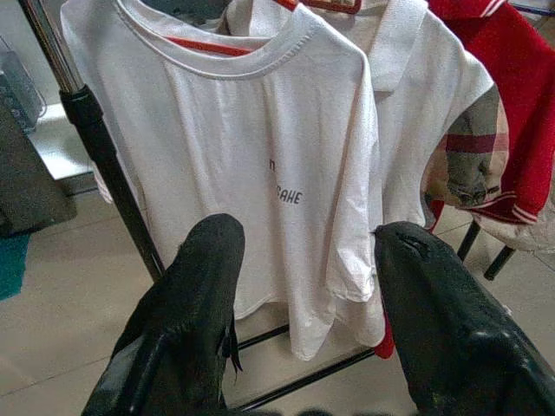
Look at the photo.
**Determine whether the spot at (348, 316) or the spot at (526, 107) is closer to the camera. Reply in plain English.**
Depth-wise, of the spot at (348, 316) and the spot at (526, 107), the nearer is the spot at (526, 107).

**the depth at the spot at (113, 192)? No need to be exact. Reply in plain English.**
In this image, the depth of the spot at (113, 192) is roughly 38 cm.

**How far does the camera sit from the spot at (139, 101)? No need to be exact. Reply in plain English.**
The spot at (139, 101) has a depth from the camera of 38 cm.

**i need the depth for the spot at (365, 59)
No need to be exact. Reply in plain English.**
The camera is separated from the spot at (365, 59) by 27 cm.

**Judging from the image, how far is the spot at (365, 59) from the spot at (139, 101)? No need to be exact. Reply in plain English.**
From the spot at (365, 59) to the spot at (139, 101) it is 25 cm.

